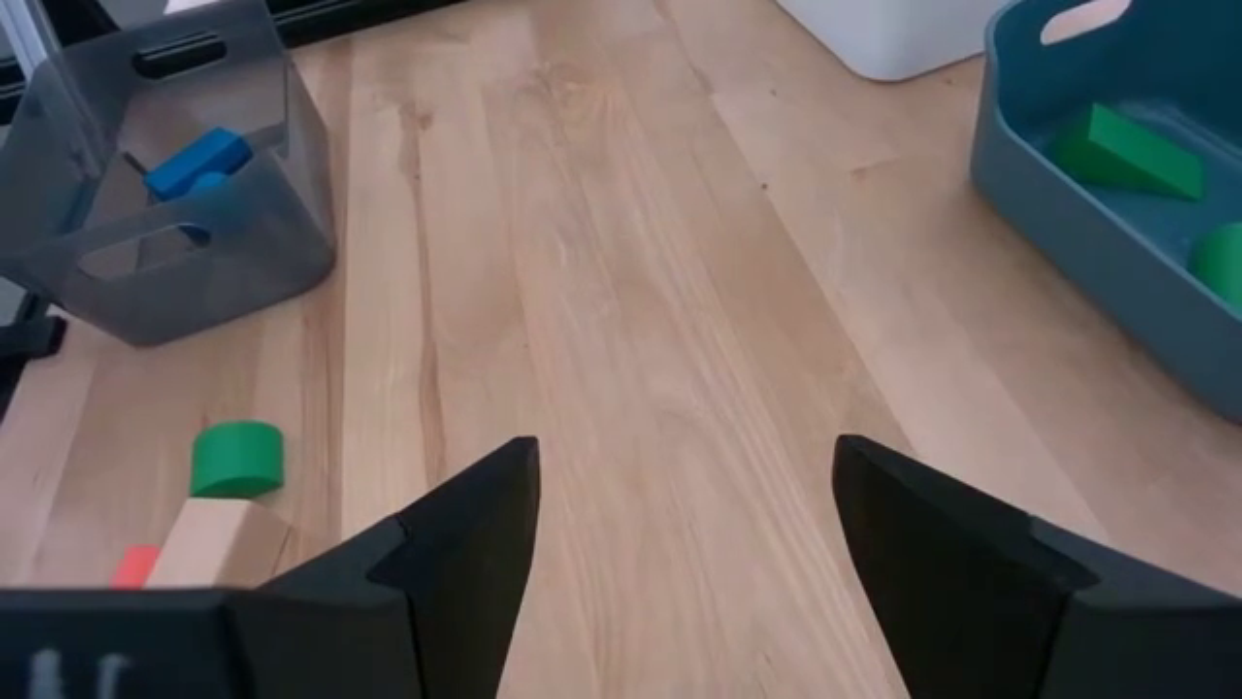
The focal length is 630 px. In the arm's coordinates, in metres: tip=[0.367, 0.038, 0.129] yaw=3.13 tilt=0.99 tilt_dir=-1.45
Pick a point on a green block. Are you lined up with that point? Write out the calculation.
Green block: at (1111, 152)
Spot straight below the gripper: (730, 629)
Error right in the picture ≈ 0.194 m
Error up in the picture ≈ 0.193 m
Picture right, in the arm's axes = (cos(yaw), sin(yaw)) = (cos(3.13), sin(3.13)) = (-1.000, 0.012)
Picture up, in the arm's axes = (-sin(yaw), cos(yaw)) = (-0.012, -1.000)
Move = error right * picture right + error up * picture up = 0.194 * (-1.000, 0.012) + 0.193 * (-0.012, -1.000) = (-0.196, -0.191) m
New position = tip + move = (0.367, 0.038) + (-0.196, -0.191) = (0.171, -0.153) m
Length of the move = sqrt((-0.196)^2 + (-0.191)^2) = 0.274 m
Lined up (within 0.02 m)? 0.274 >= 0.02, so no
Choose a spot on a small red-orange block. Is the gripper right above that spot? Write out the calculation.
Small red-orange block: at (140, 556)
Spot straight below the gripper: (730, 629)
Error right in the picture ≈ -0.230 m
Error up in the picture ≈ 0.028 m
Picture right, in the arm's axes = (cos(yaw), sin(yaw)) = (cos(3.13), sin(3.13)) = (-1.000, 0.012)
Picture up, in the arm's axes = (-sin(yaw), cos(yaw)) = (-0.012, -1.000)
Move = error right * picture right + error up * picture up = -0.230 * (-1.000, 0.012) + 0.028 * (-0.012, -1.000) = (0.230, -0.031) m
New position = tip + move = (0.367, 0.038) + (0.230, -0.031) = (0.597, 0.007) m
Length of the move = sqrt(0.230^2 + (-0.031)^2) = 0.232 m
Lined up (within 0.02 m)? 0.232 >= 0.02, so no
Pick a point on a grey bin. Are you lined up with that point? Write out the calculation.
Grey bin: at (158, 268)
Spot straight below the gripper: (730, 629)
Error right in the picture ≈ -0.254 m
Error up in the picture ≈ 0.156 m
Picture right, in the arm's axes = (cos(yaw), sin(yaw)) = (cos(3.13), sin(3.13)) = (-1.000, 0.012)
Picture up, in the arm's axes = (-sin(yaw), cos(yaw)) = (-0.012, -1.000)
Move = error right * picture right + error up * picture up = -0.254 * (-1.000, 0.012) + 0.156 * (-0.012, -1.000) = (0.252, -0.159) m
New position = tip + move = (0.367, 0.038) + (0.252, -0.159) = (0.619, -0.121) m
Length of the move = sqrt(0.252^2 + (-0.159)^2) = 0.298 m
Lined up (within 0.02 m)? 0.298 >= 0.02, so no
